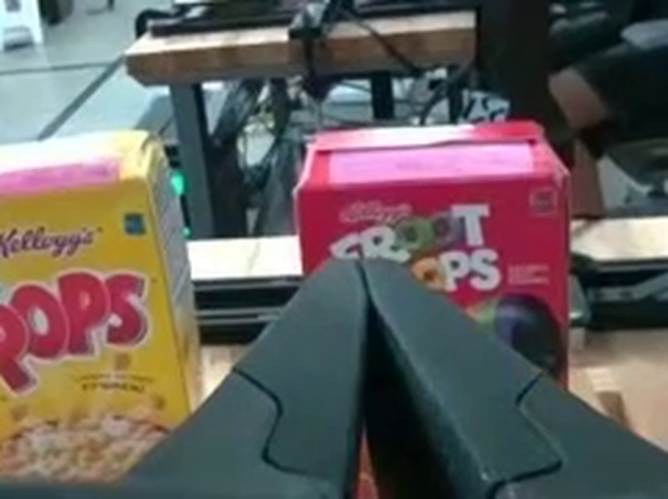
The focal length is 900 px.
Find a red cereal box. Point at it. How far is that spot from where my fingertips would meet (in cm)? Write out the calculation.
Where the fingertips would meet: pixel (369, 302), depth ~ 11.0 cm
Red cereal box: pixel (436, 198), depth ~ 24.0 cm
Forward = object depth - fingertip depth = 24.0 - 11.0 = 13.0 cm
Right of the fingertips ~ 3.0 cm
Down from the fingertips ~ -0.5 cm
Distance = sqrt(forward**2 + right**2 + down**2) = sqrt(13.0**2 + 3.0**2 + (-0.5)**2) = 13.4 cm
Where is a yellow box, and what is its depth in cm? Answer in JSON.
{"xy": [54, 245], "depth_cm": 27.5}
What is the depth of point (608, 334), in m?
0.666
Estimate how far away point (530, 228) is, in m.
0.242
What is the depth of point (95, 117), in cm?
384.4
